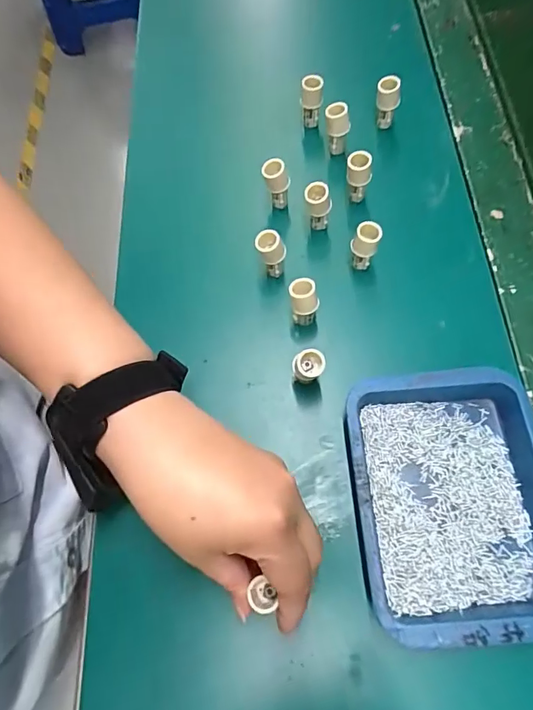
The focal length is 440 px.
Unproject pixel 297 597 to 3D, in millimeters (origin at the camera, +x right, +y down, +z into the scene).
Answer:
(16, 126, 226)

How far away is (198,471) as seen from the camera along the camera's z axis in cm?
21.7

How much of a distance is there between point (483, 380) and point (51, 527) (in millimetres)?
295

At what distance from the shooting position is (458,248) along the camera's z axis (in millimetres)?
355

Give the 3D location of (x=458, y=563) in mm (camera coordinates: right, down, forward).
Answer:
(117, 128, 267)

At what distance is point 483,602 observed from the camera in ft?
0.852

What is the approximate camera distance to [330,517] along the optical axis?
28.8 centimetres

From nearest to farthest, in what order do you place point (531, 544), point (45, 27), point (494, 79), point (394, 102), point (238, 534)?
point (238, 534)
point (531, 544)
point (394, 102)
point (494, 79)
point (45, 27)

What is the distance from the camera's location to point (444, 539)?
272mm

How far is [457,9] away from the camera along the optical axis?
0.460 m

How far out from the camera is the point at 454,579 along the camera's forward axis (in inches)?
10.33

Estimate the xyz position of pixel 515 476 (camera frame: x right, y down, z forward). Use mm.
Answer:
(164, 80, 286)

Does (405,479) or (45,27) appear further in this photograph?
(45,27)

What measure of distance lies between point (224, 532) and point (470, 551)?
16.1 cm

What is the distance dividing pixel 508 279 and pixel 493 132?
0.502 feet

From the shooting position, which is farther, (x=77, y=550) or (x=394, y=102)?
(x=394, y=102)

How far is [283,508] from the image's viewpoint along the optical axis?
0.214 m

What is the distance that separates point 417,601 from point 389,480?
7.0cm

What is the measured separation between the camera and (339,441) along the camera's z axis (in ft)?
1.011

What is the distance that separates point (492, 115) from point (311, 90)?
0.563 feet

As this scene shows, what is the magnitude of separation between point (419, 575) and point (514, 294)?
220 mm

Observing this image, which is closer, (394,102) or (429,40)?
(394,102)

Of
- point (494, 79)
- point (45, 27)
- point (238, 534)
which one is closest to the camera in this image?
point (238, 534)
